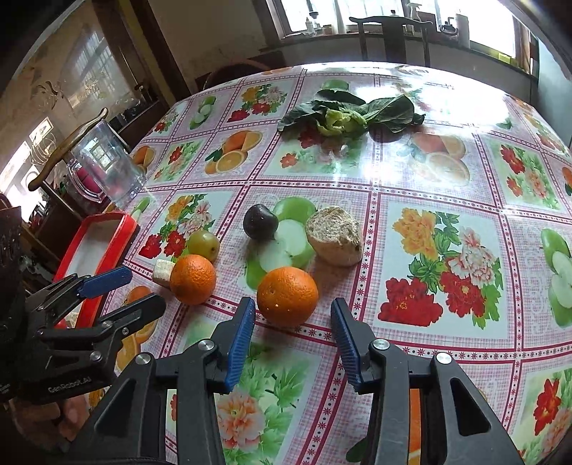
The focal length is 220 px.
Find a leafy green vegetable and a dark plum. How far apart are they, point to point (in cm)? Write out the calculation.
Leafy green vegetable: at (343, 116), depth: about 19.5 cm
Dark plum: at (260, 222), depth: about 15.8 cm
Gap across the image: about 14.0 cm
Depth gap = 19.5 - 15.8 = 3.7 cm
Straight-line distance = sqrt(gap across the image^2 + depth gap^2) = sqrt(14.0^2 + 3.7^2) = 14.5 cm
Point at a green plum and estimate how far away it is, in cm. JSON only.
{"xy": [204, 244], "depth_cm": 16.0}
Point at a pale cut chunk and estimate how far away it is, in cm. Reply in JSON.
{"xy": [163, 274], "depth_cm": 15.3}
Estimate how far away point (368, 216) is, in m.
0.160
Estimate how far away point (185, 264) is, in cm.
13.8
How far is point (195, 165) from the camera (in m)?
0.281
